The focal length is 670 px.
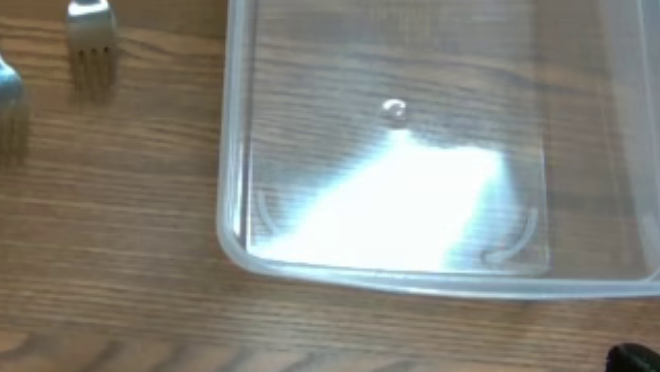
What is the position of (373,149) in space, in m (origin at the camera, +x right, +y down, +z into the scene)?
(0.022, -0.019, 0.356)

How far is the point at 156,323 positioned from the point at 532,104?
23.0 centimetres

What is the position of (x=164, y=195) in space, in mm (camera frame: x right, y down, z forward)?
(-83, 4, 333)

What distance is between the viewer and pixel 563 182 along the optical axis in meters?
0.37

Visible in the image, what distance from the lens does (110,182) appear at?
1.084 feet

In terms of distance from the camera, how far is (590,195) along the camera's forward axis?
37.0cm

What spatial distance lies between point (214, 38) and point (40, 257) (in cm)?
14.3

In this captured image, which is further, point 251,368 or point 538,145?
point 538,145

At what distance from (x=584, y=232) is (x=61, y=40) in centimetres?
29.3

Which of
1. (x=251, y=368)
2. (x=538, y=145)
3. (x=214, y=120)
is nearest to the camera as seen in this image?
(x=251, y=368)

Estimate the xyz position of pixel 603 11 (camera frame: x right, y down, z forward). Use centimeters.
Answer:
(15.8, -10.2, 39.6)

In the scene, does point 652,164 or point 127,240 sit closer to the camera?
point 127,240

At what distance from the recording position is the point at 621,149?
378 millimetres

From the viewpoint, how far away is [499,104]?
373 mm

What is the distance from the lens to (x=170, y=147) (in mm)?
339

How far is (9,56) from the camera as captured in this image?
13.18 inches

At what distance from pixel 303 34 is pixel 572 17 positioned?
157 mm

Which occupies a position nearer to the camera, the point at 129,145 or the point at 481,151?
the point at 129,145

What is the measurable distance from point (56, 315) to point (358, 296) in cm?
14.5

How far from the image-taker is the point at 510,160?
367 millimetres

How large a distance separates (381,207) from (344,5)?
115 mm

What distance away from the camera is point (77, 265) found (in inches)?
12.58

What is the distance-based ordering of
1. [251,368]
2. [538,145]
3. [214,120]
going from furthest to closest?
[538,145]
[214,120]
[251,368]
